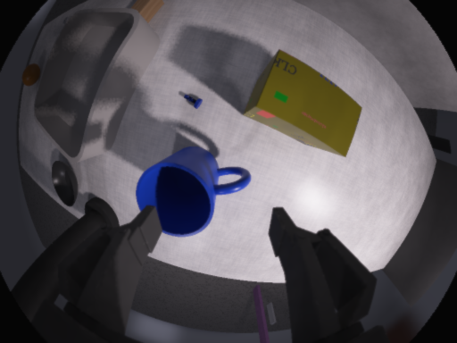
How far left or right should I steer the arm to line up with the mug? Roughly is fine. About 5cm to the left.
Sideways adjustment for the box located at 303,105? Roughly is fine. That's 7cm to the right.
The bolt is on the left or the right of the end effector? My answer: left.
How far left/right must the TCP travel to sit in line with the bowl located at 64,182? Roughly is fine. For the bowl: 37cm to the left.
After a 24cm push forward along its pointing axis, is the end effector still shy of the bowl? No.
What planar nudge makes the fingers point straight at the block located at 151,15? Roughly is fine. It needs 11cm to the left and 25cm up.
